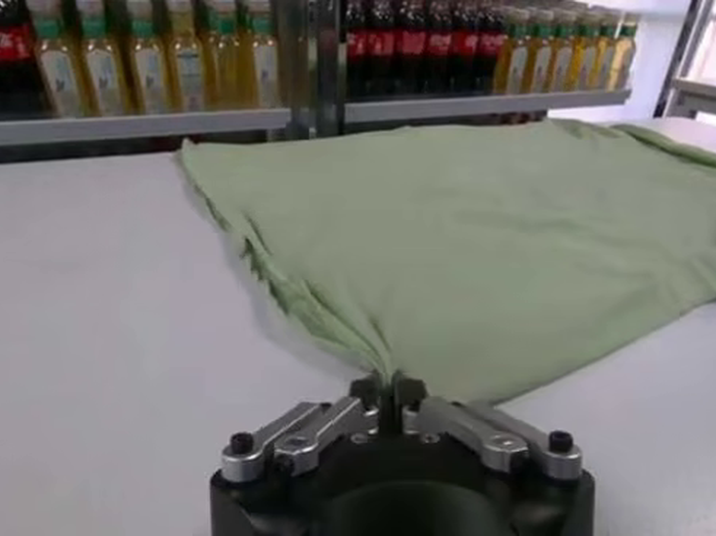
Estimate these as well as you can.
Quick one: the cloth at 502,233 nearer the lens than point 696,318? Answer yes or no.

No.

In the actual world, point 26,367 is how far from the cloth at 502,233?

29.7 cm.

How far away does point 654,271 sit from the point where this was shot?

31.7 cm.

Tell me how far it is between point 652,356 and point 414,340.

13.1 cm.

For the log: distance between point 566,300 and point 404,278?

9.9 cm.

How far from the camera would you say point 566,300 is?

29.1 cm.

